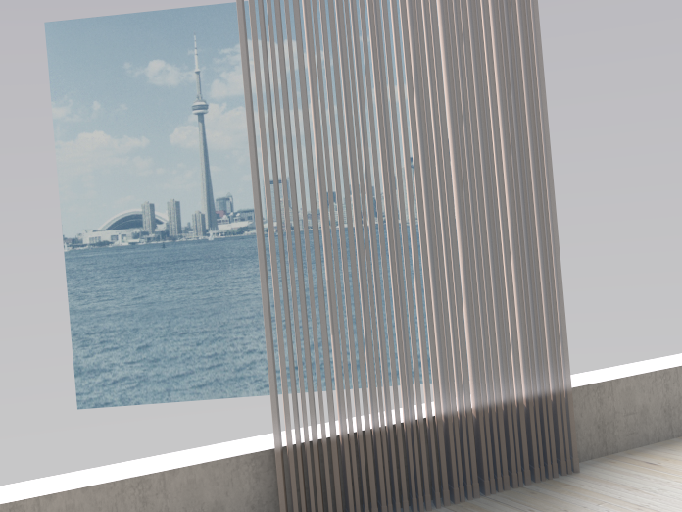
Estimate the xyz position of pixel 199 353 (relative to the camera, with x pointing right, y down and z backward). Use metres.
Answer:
(-5.30, 3.64, -32.37)

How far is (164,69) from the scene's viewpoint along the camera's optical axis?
32113mm

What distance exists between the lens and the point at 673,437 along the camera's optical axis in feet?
10.9

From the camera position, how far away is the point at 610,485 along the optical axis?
9.25ft

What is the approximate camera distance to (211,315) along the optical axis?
106 ft

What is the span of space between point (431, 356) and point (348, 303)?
0.34 metres

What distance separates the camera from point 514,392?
2923 millimetres

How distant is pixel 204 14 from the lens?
32.0 metres

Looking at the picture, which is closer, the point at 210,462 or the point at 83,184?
the point at 210,462

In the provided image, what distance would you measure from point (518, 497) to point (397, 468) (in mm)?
388

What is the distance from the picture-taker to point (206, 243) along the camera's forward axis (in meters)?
32.3

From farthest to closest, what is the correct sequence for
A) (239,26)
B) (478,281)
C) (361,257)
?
1. (478,281)
2. (361,257)
3. (239,26)

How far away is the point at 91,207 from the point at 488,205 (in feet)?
102

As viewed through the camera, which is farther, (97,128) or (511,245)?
(97,128)

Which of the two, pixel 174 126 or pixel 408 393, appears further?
pixel 174 126

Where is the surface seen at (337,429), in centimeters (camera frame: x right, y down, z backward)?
(-1, 54, -271)

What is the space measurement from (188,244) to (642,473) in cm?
3013

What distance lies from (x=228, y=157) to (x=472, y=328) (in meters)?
30.0

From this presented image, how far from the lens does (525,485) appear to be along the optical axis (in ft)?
9.44

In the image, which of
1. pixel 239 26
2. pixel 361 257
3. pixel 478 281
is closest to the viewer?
pixel 239 26

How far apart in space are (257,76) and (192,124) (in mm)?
30515

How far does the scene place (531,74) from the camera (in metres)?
2.95

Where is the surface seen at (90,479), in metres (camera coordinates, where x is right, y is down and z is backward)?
(-0.68, 0.60, -2.33)
